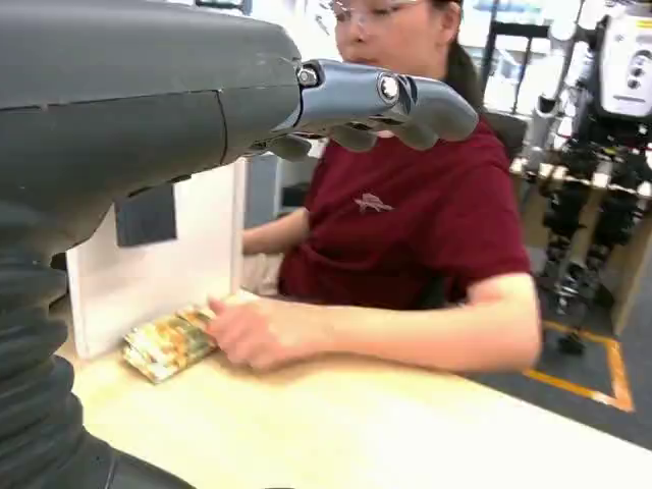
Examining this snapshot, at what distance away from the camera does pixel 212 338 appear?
435 millimetres

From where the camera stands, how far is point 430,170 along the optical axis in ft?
1.889

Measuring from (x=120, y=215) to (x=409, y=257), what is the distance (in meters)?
0.392

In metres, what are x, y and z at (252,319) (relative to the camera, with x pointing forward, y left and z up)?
(0.414, 0.068, -0.070)

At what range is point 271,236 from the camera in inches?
31.94

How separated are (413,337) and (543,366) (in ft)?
4.292

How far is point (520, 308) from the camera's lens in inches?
17.70

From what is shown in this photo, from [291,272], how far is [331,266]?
109mm

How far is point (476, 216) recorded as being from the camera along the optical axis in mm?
523

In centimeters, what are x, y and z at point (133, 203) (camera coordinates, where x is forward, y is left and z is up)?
(35.1, 14.8, 3.2)

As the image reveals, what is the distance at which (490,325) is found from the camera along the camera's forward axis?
17.14 inches

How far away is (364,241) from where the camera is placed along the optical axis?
2.132 ft

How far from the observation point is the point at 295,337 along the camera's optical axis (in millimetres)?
410

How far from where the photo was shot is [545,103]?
1.442 metres

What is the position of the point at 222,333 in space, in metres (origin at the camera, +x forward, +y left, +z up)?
(0.417, 0.095, -0.083)
